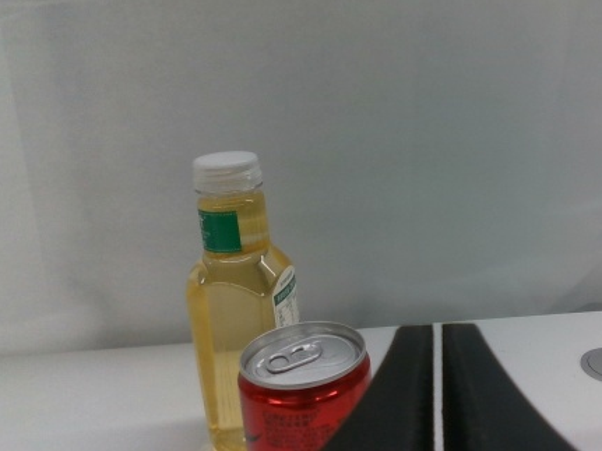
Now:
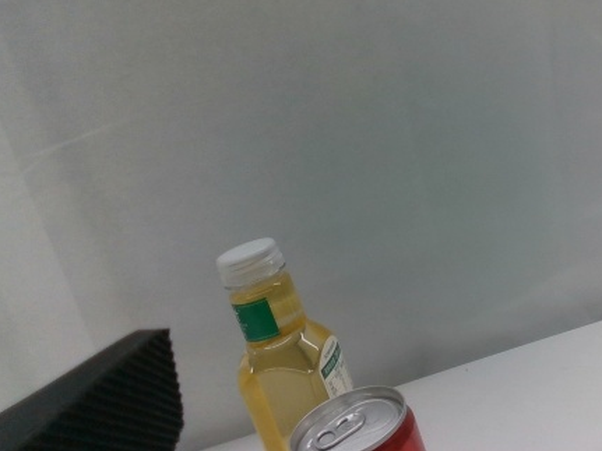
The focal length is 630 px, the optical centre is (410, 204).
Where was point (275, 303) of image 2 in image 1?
[243, 219]
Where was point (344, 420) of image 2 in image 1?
[299, 349]
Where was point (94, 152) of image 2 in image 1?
[82, 19]
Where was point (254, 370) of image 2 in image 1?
[205, 281]
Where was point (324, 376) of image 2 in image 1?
[276, 303]
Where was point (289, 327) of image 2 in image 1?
[252, 246]
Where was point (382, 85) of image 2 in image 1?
[396, 30]
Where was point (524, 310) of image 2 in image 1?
[476, 288]
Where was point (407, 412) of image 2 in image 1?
[364, 356]
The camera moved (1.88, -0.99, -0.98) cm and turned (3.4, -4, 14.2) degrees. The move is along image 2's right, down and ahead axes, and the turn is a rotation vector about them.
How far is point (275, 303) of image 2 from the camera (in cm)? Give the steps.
In image 1: (243, 219)
Lens distortion: small
Without the rotation = (243, 219) rotated by (-3.4, 4, -14.2) degrees = (301, 290)
Parallax in x = 301 − 275 = 26 px
Pixels from centre = 301 − 410 = -109 px
Depth = (focal length × move right − pixels from centre × move ahead) / parallax = (630 × 1.88 − (-109) × (-0.98)) / 26 = (1184.4 − 106.82) / 26 = 1077.58 / 26 = 41.4 cm
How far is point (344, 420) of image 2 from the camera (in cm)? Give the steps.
In image 1: (299, 349)
Lens distortion: small
Without the rotation = (299, 349) rotated by (-3.4, 4, -14.2) degrees = (386, 405)
Parallax in x = 386 − 344 = 42 px
Pixels from centre = 386 − 410 = -24 px
Depth = (focal length × move right − pixels from centre × move ahead) / parallax = (630 × 1.88 − (-24) × (-0.98)) / 42 = (1184.4 − 23.52) / 42 = 1160.88 / 42 = 27.6 cm
